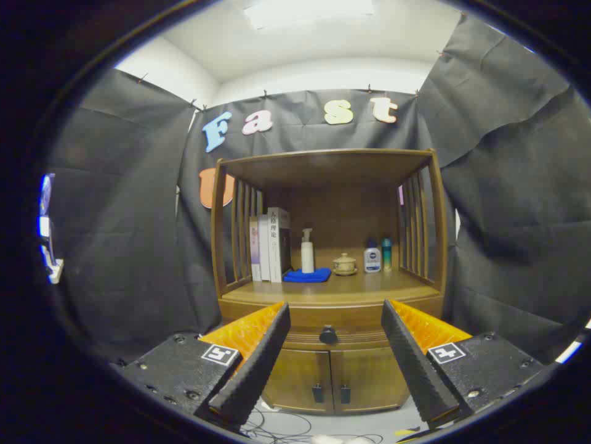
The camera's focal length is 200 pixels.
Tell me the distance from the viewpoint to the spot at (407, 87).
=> 119.3 cm
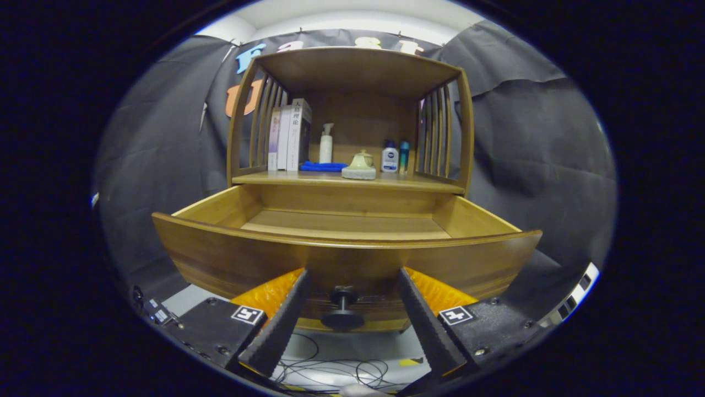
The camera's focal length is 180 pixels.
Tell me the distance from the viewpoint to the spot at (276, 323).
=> 6.1 cm
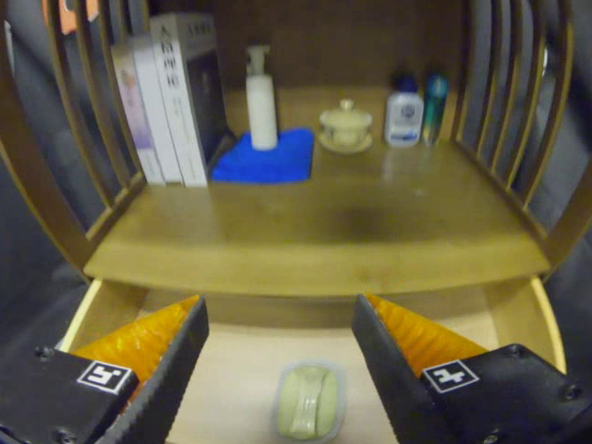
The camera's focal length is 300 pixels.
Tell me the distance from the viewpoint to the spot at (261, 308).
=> 37.6 cm
